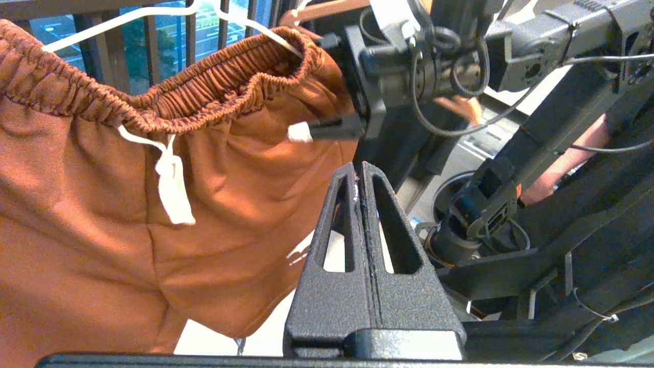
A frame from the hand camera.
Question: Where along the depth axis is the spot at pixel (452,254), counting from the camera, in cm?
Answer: 63.7

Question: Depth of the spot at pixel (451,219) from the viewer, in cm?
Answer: 62.2

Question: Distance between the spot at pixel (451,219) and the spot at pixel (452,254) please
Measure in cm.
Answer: 7.2

